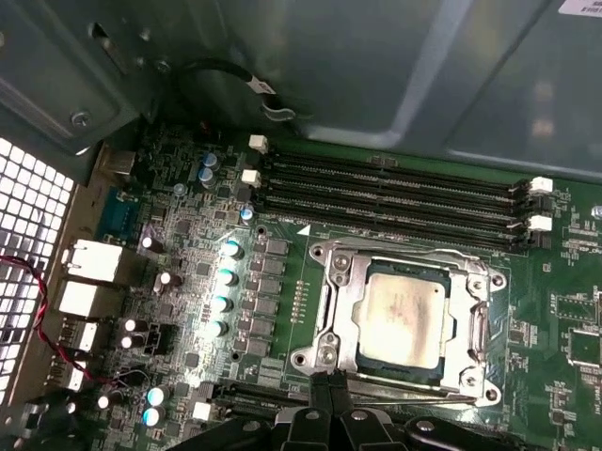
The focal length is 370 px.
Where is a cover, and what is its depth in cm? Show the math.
Position in the image: (475, 324)
Edge pixels: (394, 382), (418, 252)
Size in the image = √((418 − 394)² + (382 − 252)²) = 132 px
Real size ≈ 6.6 cm
Distance = focal length × real size / size in the image = 370 × 6.6 / 132 = 18.5 cm
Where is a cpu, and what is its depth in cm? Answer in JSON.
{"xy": [404, 315], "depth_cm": 18.2}
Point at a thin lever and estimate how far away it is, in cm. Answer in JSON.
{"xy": [414, 404], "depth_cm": 17.8}
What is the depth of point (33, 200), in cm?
15.0
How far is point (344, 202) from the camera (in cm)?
20.3
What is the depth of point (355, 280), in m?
0.19
